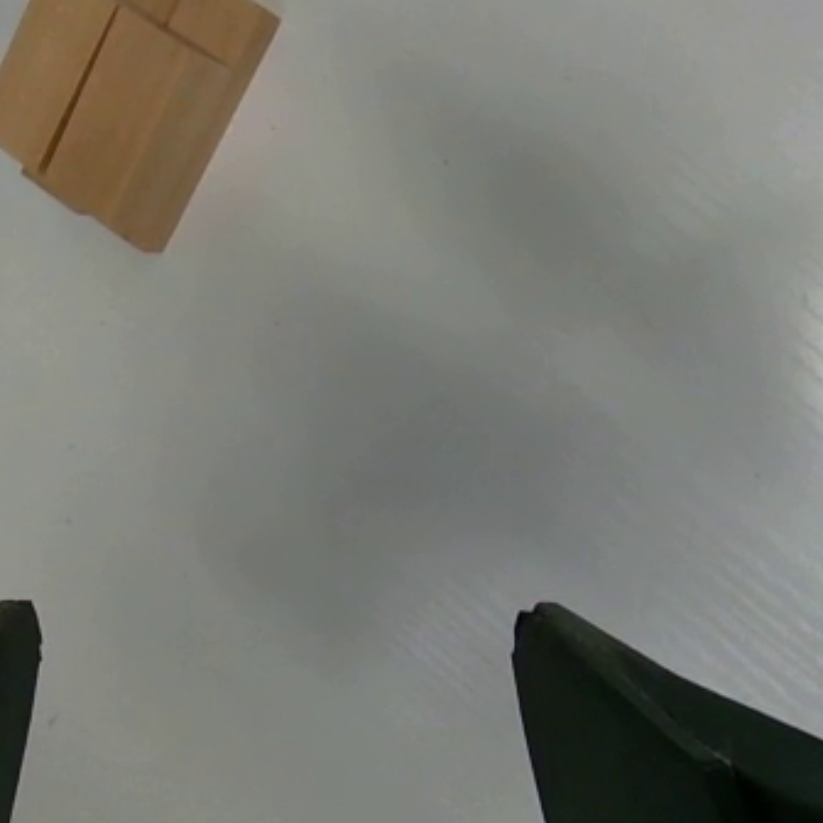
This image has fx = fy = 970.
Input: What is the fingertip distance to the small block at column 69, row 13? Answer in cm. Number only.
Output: 18.5
